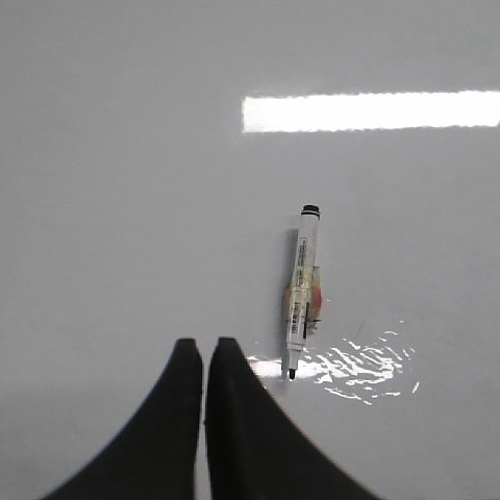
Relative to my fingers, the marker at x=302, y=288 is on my right.
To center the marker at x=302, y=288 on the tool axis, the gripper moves 3.1 inches right and 4.4 inches down.
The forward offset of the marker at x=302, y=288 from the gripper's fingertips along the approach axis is 10.3 inches.
